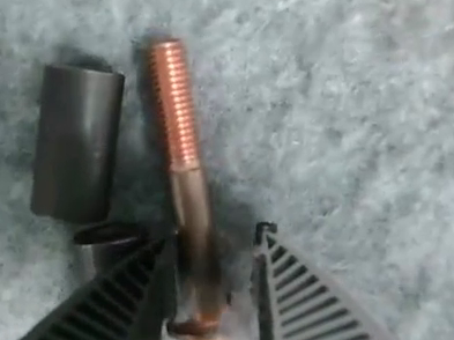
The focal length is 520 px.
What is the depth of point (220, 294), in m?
0.121
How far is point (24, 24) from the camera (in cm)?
12.3
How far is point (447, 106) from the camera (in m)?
0.123
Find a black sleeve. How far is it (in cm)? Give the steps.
Position in the image: (76, 140)
Edges: (68, 222), (85, 66)
Size in pixels = sqrt((85 - 68)^2 + (222 - 66)^2) = 157 px
Physical size: about 3.4 cm
Depth = focal length * physical size / size in pixels = 520 * 3.4 / 157 = 11.3 cm
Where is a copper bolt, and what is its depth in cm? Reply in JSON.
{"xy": [180, 145], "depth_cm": 11.9}
